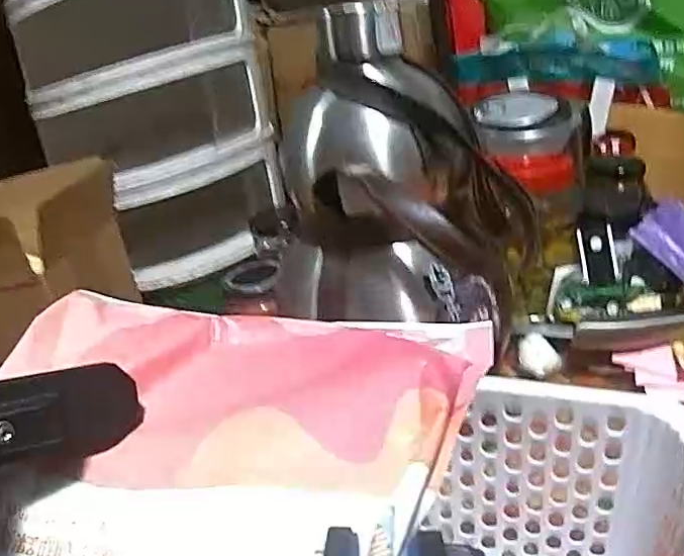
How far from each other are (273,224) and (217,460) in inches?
16.62

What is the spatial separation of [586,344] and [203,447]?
0.354m

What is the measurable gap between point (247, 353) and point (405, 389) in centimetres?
4.5

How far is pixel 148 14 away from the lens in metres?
0.485

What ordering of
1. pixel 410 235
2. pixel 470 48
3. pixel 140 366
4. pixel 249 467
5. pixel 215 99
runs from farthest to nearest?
pixel 470 48 > pixel 215 99 > pixel 410 235 > pixel 140 366 > pixel 249 467

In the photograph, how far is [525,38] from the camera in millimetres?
854

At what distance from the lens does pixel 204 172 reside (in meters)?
0.553

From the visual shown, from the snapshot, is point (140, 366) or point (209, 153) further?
point (209, 153)

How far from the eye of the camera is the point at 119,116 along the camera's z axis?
51.5cm

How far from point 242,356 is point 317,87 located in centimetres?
24.4

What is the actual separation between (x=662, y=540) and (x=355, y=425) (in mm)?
155

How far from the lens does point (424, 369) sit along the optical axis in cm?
15.6

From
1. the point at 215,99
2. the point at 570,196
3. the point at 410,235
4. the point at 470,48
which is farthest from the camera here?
the point at 470,48

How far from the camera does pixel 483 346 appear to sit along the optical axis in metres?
0.174

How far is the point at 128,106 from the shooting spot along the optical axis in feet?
1.678

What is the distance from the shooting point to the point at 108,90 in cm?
49.6

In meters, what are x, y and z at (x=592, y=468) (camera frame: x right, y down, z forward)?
(0.111, 0.082, 0.249)

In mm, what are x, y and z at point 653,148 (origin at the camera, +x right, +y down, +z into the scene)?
(437, -201, 798)

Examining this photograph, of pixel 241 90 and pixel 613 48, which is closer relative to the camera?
pixel 241 90

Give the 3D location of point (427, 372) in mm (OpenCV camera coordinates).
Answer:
(22, 24, 155)

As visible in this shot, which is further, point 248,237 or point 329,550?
point 248,237

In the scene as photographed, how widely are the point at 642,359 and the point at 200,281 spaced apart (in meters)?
0.404

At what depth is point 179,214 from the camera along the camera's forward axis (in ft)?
1.856
